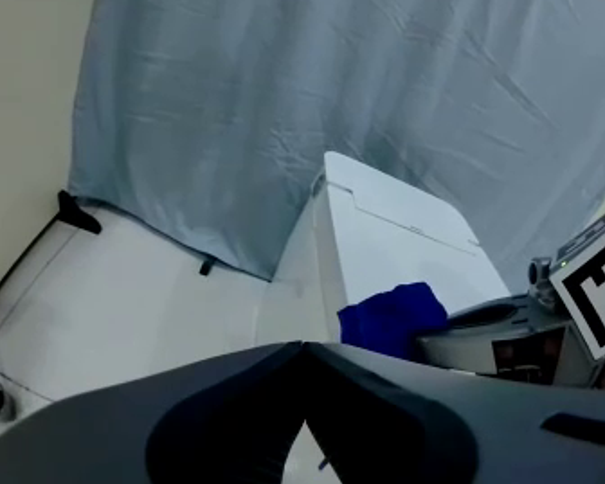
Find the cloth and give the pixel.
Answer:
(389, 313)

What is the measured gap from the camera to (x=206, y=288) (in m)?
0.780

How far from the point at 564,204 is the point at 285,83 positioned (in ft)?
3.645

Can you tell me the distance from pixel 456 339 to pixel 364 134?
54.2 centimetres

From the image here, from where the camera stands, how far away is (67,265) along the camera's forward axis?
1.967 feet

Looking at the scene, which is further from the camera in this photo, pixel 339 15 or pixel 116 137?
pixel 116 137

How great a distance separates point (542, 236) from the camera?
893mm

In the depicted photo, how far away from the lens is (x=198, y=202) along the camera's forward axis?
2.455ft

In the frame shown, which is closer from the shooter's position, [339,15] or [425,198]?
[339,15]

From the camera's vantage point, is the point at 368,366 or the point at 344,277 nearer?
the point at 368,366

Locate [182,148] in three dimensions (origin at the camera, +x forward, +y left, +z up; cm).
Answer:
(64.9, 31.6, 23.7)

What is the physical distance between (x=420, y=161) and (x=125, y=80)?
2.607ft

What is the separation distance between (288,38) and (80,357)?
0.833 meters

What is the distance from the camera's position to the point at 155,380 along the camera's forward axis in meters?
0.072

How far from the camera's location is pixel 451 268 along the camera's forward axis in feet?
1.446

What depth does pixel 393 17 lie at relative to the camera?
1.468 feet

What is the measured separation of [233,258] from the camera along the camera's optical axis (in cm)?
84.9

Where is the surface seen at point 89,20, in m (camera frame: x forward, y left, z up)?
(0.414, 0.518, 0.497)
